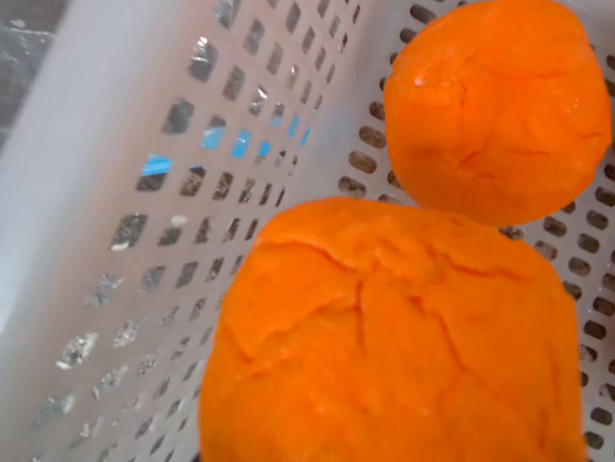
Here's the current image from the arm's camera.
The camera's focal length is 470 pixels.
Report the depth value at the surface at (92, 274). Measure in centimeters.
8.6 cm.

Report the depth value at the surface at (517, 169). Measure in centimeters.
11.8 cm.

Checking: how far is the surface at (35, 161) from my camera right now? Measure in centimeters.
7.4 cm.

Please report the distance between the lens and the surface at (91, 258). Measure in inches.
3.3 in.

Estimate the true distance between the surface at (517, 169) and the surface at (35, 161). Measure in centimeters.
10.4 cm.

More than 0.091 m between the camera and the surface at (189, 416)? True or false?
True.

